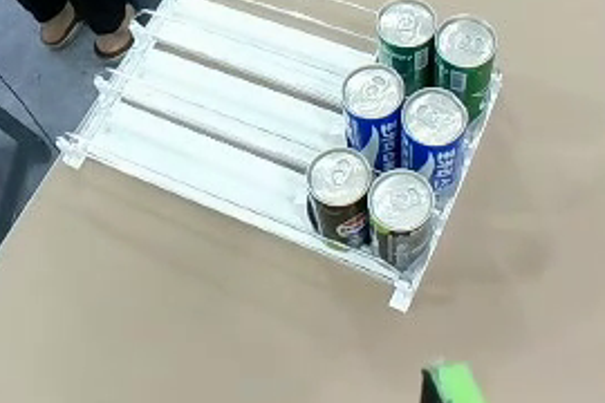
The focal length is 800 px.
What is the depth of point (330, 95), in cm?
80.0
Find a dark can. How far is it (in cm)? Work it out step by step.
Pixel: (341, 173)
Opposite edges: (310, 198), (366, 198)
Size in pixels = 366 - 310 = 56 px
Real size ≈ 4.4 cm
Distance = focal length × real size / size in pixels = 800 × 4.4 / 56 = 62.9 cm
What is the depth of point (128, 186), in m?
0.808
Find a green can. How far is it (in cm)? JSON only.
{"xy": [464, 36], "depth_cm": 64.1}
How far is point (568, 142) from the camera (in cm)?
72.8
